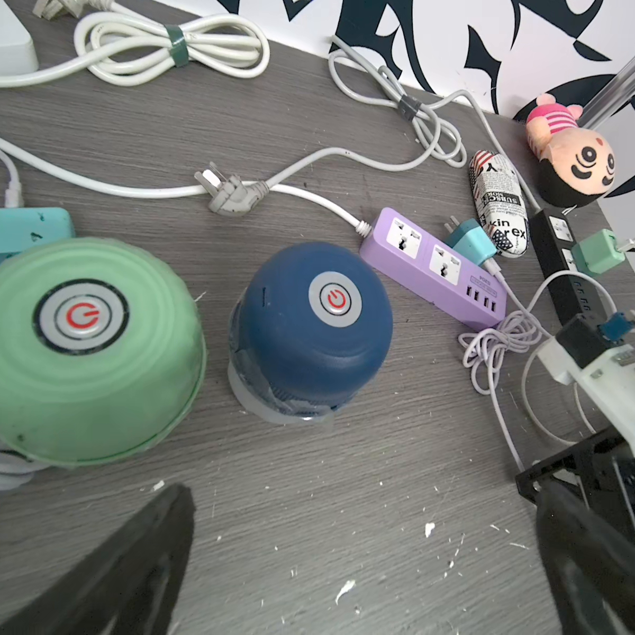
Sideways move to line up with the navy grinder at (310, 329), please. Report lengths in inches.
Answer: Something like 0.8in to the left.
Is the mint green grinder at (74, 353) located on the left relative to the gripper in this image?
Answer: Yes.
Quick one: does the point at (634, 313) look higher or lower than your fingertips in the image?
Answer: In the image, the point at (634, 313) appears higher than the fingertips.
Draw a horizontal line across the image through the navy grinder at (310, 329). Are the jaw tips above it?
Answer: No.
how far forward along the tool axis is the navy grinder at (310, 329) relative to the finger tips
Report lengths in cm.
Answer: 8.2cm from the fingertips.
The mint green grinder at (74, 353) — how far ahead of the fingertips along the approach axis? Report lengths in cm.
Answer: 4.3cm from the fingertips.
